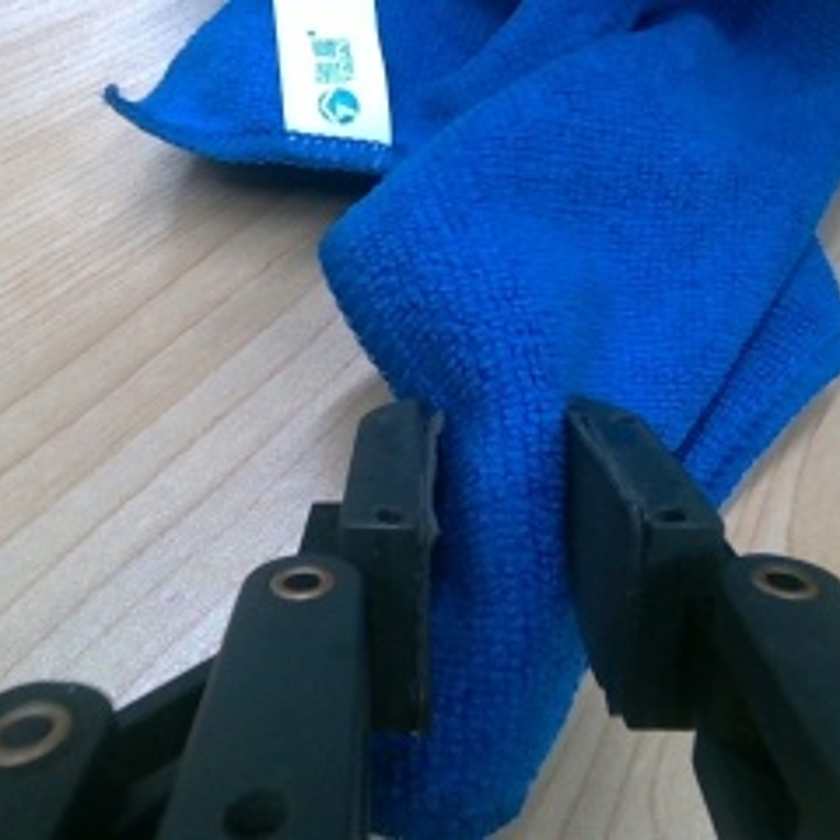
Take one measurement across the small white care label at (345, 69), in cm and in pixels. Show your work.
Physical span ≈ 2.0 cm
Edges: (280, 76), (384, 66)
Apparent span = √((384 − 280)² + (76 − 66)²) = 104 px
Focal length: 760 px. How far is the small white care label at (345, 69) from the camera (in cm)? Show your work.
Distance from the camera = focal length × physical span ÷ apparent span = 760 × 2.0 ÷ 104 = 14.6 cm
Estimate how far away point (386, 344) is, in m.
0.099
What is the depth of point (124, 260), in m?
0.157
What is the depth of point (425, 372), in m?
0.097
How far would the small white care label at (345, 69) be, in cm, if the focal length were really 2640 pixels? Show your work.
Distance from the camera = focal length × physical span ÷ apparent span = 2640 × 2.0 ÷ 104 = 50.8 cm
